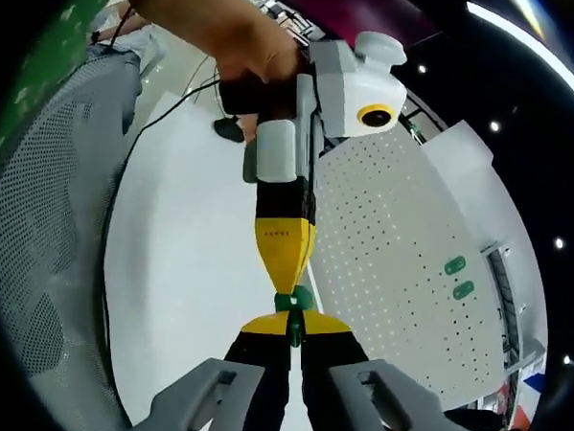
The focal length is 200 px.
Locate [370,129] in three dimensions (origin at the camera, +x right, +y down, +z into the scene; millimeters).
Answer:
(64, -67, 138)

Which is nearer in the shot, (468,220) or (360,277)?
(360,277)

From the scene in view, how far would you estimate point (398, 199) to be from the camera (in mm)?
375

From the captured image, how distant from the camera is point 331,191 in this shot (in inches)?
19.55

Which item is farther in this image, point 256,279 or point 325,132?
point 256,279

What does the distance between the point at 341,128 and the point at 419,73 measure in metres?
4.224

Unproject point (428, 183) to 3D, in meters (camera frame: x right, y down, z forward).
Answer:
(0.286, -0.066, 0.334)

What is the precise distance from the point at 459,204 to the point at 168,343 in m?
2.889

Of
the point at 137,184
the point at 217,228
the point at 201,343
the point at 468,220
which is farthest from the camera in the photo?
the point at 468,220

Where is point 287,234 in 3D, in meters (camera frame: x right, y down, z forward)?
(0.000, 0.010, 0.104)

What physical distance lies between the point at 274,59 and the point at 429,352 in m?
0.481

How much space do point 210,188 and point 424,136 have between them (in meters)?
3.830

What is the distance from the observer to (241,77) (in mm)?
129

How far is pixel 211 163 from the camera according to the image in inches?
15.89

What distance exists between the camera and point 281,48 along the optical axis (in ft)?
0.351

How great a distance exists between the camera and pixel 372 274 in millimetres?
377

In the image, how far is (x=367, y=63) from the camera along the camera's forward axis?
0.103 m

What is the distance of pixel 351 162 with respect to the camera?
1.560 ft

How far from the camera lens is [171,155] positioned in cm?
32.6

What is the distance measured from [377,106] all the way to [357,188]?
1.153ft

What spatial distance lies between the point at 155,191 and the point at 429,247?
19.26 inches

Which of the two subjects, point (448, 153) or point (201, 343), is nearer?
point (201, 343)

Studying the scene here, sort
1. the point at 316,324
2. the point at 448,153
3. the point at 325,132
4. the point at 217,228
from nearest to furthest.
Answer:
the point at 316,324, the point at 325,132, the point at 217,228, the point at 448,153
